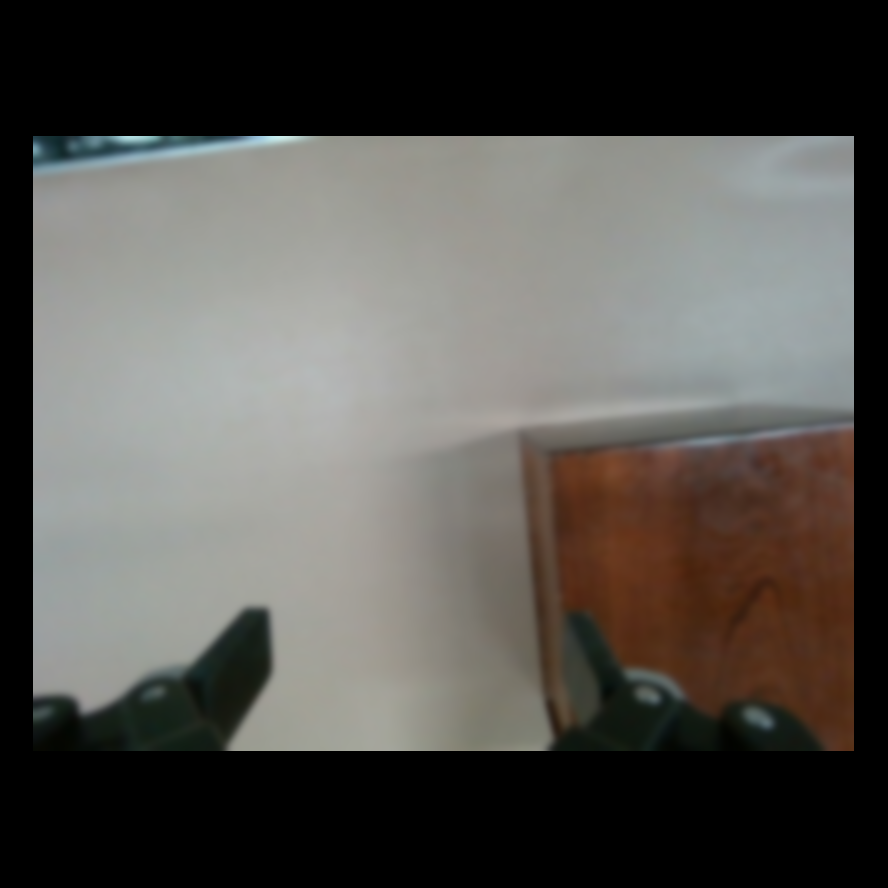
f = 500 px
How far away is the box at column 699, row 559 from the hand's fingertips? 29.9 cm.
